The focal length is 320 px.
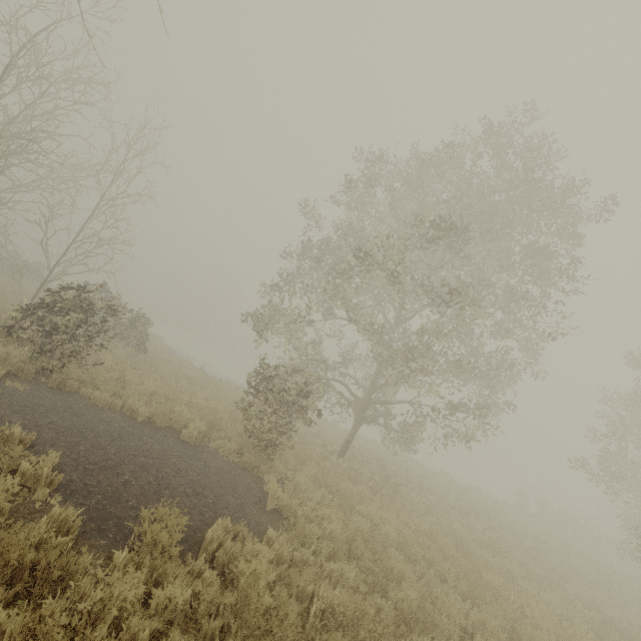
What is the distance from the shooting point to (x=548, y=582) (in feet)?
34.0

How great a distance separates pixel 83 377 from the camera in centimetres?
963

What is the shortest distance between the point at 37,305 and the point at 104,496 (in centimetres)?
723

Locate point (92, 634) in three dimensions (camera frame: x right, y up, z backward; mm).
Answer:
(-2155, -2970, -3031)

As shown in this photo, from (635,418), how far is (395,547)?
54.8ft

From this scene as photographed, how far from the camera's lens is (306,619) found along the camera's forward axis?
4.76m

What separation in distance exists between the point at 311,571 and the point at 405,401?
9.36m

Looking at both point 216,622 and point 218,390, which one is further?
point 218,390

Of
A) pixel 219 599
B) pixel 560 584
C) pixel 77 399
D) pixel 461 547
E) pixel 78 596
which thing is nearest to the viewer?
pixel 78 596

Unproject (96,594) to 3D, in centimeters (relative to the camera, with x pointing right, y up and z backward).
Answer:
(-230, -282, -330)

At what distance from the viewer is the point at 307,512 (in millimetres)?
7570

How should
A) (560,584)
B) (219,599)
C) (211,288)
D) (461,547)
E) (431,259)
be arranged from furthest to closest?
(211,288) > (431,259) > (560,584) > (461,547) > (219,599)

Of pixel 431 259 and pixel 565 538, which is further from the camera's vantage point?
pixel 565 538

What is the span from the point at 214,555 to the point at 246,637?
189 cm

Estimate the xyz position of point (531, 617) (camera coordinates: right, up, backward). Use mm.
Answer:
(4877, -6870, -7414)

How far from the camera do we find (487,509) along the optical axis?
15.7 m

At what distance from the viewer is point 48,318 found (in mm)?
9438

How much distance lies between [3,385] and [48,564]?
20.6 feet

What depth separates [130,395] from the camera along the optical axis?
33.4ft

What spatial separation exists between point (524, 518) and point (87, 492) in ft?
81.0

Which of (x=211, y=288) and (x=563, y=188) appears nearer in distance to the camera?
(x=563, y=188)

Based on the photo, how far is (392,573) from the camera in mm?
6492

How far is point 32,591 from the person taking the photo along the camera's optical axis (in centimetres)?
325
